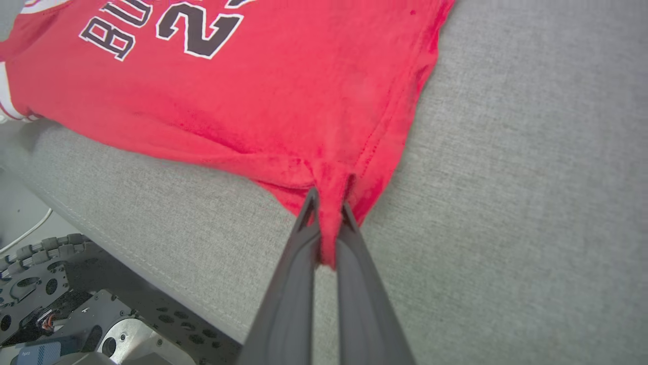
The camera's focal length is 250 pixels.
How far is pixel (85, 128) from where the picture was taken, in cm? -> 18.7
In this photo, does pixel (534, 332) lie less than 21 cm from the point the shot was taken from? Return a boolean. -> true
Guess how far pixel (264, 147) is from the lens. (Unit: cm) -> 15.6
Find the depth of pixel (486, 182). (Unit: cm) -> 13.5
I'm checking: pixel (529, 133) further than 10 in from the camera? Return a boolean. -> false
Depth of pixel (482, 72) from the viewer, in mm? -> 151
